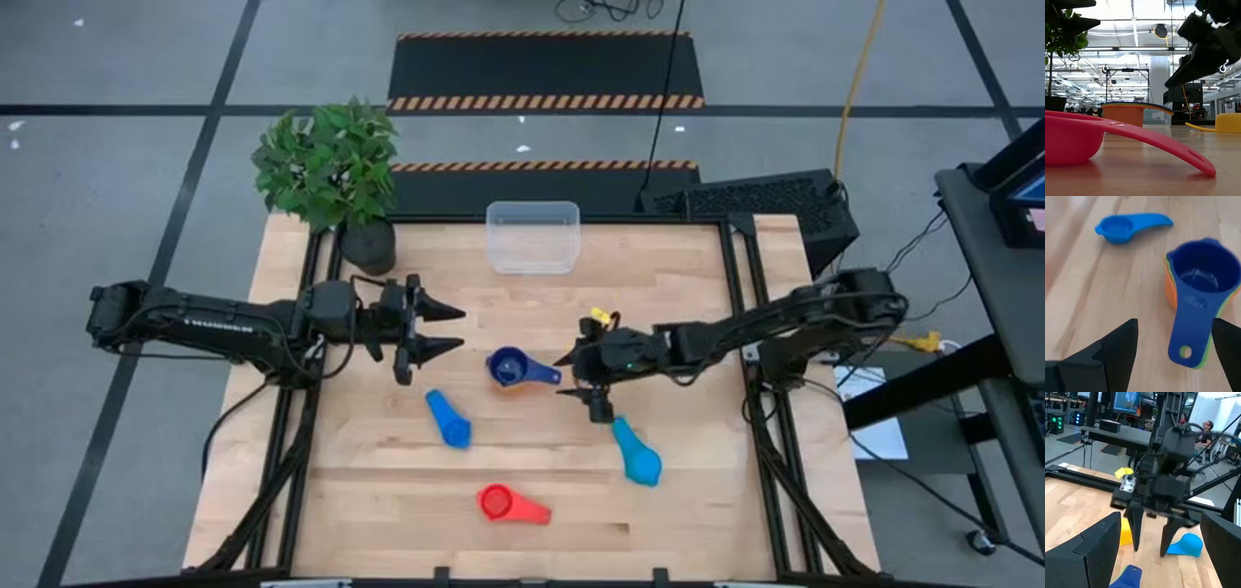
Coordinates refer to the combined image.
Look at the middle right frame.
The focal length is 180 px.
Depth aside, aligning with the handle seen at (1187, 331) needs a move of 1 centimetre to the right and 2 centimetres down.
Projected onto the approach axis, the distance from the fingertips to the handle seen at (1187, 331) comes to 3 centimetres.
